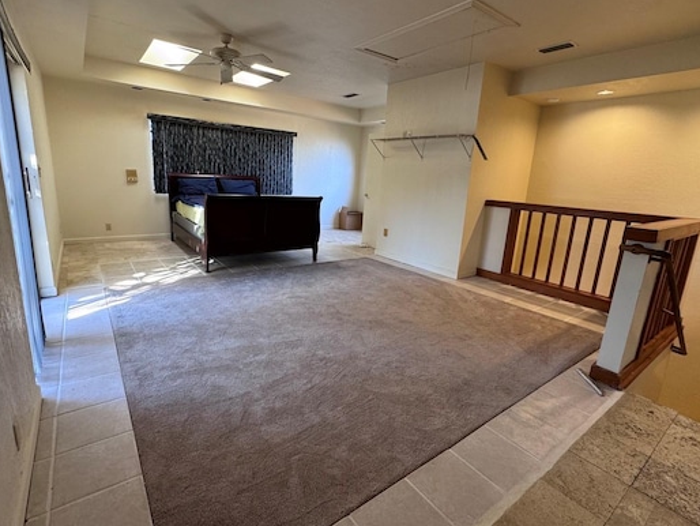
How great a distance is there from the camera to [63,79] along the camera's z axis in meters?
4.53

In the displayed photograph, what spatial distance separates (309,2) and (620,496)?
343 centimetres

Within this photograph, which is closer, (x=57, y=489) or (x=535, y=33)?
(x=57, y=489)

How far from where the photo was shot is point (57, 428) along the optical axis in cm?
156

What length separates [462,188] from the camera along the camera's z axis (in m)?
4.14

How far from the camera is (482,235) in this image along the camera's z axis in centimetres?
442

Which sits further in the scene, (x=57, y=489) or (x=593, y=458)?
(x=593, y=458)

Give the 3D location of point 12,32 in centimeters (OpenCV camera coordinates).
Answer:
(-220, -151, 220)

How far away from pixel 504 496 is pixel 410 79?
4.52 metres

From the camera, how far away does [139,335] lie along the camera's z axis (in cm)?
243

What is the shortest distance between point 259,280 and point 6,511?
286 centimetres

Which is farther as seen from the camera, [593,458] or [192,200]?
[192,200]

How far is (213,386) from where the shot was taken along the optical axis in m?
1.94

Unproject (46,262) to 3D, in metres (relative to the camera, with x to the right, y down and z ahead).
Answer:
(-2.62, -0.01, 2.97)

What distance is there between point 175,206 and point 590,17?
5393 mm

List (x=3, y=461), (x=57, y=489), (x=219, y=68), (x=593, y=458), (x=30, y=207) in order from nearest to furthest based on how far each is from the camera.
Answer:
(x=3, y=461) → (x=57, y=489) → (x=593, y=458) → (x=30, y=207) → (x=219, y=68)

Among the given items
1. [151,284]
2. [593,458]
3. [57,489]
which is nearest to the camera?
[57,489]

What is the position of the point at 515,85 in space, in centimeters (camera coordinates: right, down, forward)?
(190, -206, 407)

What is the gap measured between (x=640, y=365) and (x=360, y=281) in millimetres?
2461

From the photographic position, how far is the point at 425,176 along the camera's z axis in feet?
14.9

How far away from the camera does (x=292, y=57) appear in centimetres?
394

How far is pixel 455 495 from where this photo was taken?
1390 mm

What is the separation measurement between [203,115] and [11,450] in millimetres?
5566
